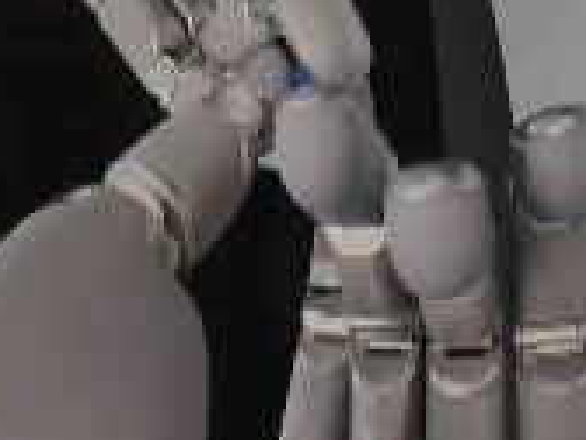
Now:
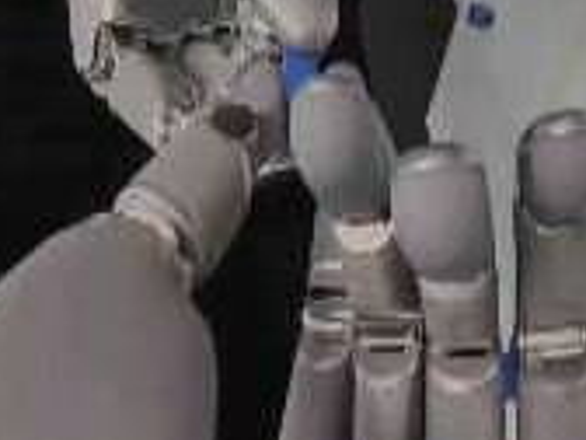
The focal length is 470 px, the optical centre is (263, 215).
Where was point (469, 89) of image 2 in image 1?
out of view
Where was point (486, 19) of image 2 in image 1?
out of view
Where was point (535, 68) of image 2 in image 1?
out of view
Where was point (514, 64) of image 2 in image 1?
out of view
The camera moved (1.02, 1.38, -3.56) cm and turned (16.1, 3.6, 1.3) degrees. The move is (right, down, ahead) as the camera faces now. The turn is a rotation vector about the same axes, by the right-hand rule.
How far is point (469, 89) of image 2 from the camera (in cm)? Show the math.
Match in image 1: out of view, so can't triangulate
Depth ~ 34.7 cm
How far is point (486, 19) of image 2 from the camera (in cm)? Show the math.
Match in image 1: out of view, so can't triangulate
Depth ~ 28.0 cm
